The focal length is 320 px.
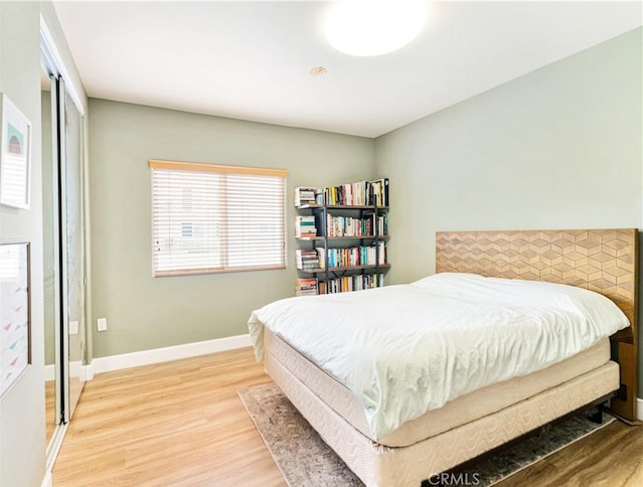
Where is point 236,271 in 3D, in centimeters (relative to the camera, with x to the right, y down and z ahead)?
(-93, 30, 355)

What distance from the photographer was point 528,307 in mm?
2042

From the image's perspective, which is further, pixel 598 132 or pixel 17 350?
pixel 598 132

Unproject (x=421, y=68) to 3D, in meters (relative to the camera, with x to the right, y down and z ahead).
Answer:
(0.77, -1.35, 2.49)

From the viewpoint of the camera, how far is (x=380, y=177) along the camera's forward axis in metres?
4.35

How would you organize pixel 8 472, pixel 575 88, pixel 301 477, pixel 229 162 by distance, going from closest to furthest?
pixel 8 472 → pixel 301 477 → pixel 575 88 → pixel 229 162

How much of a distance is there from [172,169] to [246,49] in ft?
5.06

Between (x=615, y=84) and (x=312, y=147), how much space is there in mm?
2760

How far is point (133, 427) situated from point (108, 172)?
2.19 m

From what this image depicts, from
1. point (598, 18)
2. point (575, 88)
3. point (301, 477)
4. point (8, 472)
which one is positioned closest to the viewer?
point (8, 472)

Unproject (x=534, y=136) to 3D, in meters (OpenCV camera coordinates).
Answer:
(1.71, -0.86, 2.59)

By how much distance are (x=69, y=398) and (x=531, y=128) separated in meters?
3.95

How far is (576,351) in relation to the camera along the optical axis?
1778 mm

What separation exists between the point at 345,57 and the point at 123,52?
1541 millimetres

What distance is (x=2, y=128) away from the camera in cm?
108

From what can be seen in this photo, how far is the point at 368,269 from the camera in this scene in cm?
423

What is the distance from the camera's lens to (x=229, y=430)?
2.06 m

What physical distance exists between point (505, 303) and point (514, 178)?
3.88 feet

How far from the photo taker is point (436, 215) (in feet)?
11.5

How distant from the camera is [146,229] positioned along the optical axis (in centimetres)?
315

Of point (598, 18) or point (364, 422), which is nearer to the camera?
point (364, 422)

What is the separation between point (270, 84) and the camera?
271 centimetres

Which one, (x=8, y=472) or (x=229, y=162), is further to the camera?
(x=229, y=162)
